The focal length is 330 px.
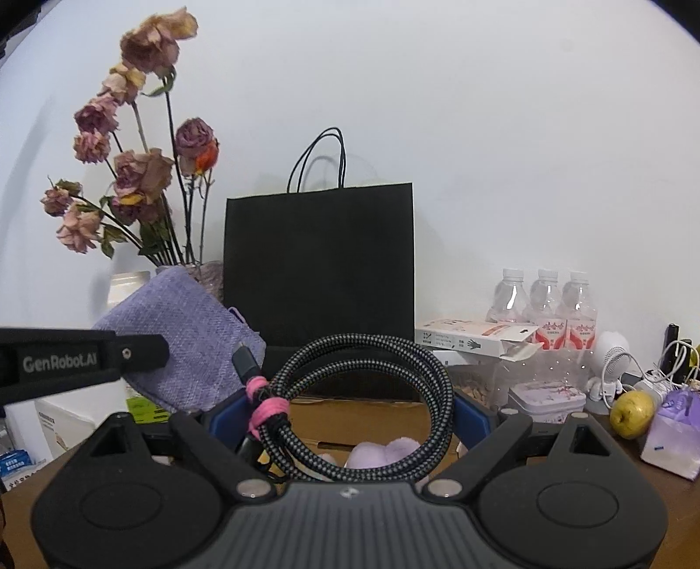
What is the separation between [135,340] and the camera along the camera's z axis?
14.4cm

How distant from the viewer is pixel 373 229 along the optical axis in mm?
366

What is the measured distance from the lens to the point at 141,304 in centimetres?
16.0

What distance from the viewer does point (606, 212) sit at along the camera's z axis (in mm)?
412

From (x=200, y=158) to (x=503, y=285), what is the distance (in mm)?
436

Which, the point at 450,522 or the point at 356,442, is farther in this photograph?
the point at 356,442

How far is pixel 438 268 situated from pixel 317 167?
24.5 cm

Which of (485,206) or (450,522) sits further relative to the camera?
(485,206)

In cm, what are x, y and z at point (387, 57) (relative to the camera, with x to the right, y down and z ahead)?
(6.4, -44.0, 42.3)

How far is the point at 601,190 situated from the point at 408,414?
1.631 ft

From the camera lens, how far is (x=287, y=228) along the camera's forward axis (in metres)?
0.39

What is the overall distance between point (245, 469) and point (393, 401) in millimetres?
330

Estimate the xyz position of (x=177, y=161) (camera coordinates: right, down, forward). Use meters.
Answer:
(-0.211, -0.189, 0.325)

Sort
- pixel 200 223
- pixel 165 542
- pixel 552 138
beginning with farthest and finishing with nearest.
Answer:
pixel 200 223, pixel 552 138, pixel 165 542

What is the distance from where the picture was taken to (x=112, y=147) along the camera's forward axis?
1.694 ft

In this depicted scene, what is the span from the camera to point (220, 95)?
18.59 inches

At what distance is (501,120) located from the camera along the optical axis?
417 millimetres
